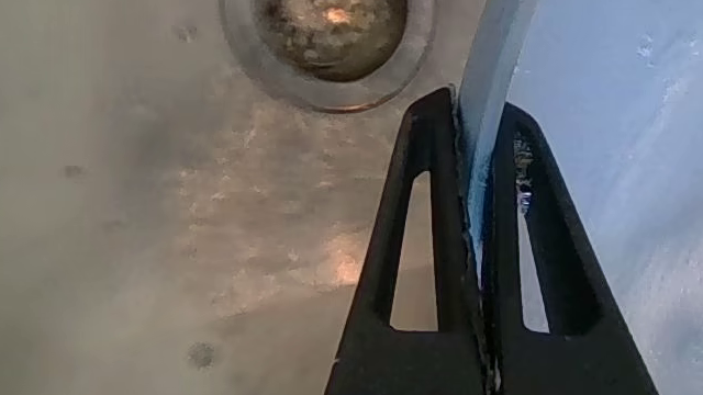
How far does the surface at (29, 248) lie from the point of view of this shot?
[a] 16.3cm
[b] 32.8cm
b
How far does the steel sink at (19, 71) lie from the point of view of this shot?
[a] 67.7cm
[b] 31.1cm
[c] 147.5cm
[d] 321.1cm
b
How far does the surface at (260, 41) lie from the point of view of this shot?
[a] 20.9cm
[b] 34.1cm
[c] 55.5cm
b
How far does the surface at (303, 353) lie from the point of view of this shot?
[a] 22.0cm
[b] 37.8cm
b
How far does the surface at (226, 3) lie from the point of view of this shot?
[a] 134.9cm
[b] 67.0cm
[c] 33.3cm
c
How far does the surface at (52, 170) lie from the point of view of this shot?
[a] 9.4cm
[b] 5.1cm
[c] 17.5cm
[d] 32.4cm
d
